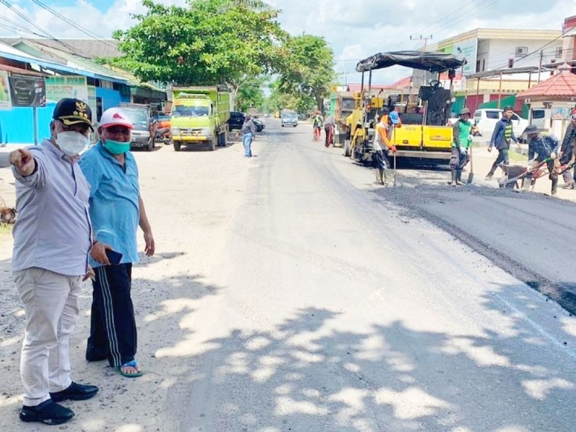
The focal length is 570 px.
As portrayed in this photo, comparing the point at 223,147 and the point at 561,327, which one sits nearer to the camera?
the point at 561,327

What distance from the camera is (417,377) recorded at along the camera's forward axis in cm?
395

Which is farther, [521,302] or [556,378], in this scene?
[521,302]

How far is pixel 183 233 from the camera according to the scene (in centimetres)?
868

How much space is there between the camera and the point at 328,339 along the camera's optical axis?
4.60 metres

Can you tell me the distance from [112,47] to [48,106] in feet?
163

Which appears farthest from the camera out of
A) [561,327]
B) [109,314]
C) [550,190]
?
[550,190]

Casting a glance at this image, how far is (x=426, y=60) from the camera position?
17.3 metres

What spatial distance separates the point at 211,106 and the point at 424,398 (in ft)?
79.1

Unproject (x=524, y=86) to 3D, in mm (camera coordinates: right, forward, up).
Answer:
(18041, 43625, 9888)

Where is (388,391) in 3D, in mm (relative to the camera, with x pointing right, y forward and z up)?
(661, 3755, -1157)

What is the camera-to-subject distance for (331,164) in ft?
63.8

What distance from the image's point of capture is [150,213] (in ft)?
33.8

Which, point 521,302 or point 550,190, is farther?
point 550,190

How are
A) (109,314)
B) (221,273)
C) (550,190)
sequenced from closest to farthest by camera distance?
(109,314), (221,273), (550,190)

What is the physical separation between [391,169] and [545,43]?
1742 inches

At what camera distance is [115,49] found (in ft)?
232

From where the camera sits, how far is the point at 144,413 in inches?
136

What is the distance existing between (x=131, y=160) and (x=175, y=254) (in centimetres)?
349

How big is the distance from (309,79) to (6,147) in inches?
1818

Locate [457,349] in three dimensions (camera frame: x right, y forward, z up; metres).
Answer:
(1.31, 4.43, -1.03)

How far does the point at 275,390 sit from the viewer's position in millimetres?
3749

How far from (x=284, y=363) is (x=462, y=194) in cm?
845
